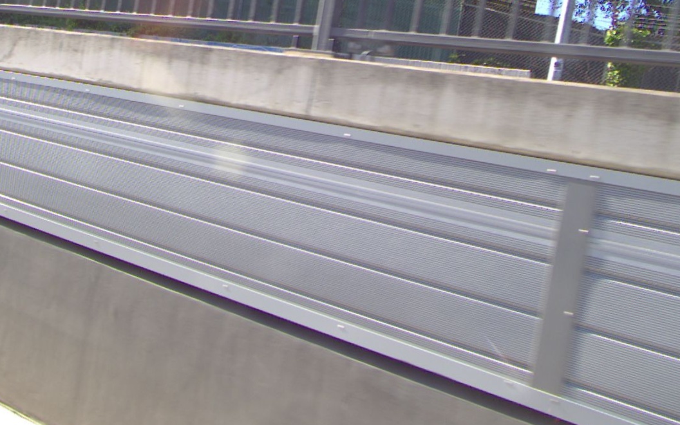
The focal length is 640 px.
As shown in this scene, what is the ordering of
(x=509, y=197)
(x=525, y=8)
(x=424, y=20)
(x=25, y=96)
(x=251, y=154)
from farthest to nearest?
1. (x=25, y=96)
2. (x=251, y=154)
3. (x=424, y=20)
4. (x=525, y=8)
5. (x=509, y=197)

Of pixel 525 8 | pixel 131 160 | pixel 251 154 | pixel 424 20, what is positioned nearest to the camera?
pixel 525 8

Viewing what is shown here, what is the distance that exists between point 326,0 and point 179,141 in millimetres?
874

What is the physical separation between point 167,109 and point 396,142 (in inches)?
42.7

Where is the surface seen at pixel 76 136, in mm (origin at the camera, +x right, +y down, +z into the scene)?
(-1311, -365, 3075)

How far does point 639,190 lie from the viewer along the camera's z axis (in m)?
1.97

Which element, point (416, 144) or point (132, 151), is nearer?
point (416, 144)

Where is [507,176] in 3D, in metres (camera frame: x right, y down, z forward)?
(0.55, -0.12, 2.12)

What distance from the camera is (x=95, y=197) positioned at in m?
3.01

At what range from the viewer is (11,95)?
131 inches

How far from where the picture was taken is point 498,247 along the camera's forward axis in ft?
7.01

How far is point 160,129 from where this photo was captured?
283cm

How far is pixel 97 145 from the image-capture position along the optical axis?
9.89 feet

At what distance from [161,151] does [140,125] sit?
189mm

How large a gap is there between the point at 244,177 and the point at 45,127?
1.30m

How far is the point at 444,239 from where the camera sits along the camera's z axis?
2224 mm

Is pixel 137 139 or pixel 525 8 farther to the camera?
pixel 137 139

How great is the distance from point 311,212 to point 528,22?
1.02 meters

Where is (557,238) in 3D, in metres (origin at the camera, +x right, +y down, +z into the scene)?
(0.69, 0.08, 2.07)

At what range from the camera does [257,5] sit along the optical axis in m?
2.85

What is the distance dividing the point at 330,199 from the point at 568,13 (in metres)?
1.03

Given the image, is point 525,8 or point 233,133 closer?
point 525,8

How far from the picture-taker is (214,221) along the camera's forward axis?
265 cm
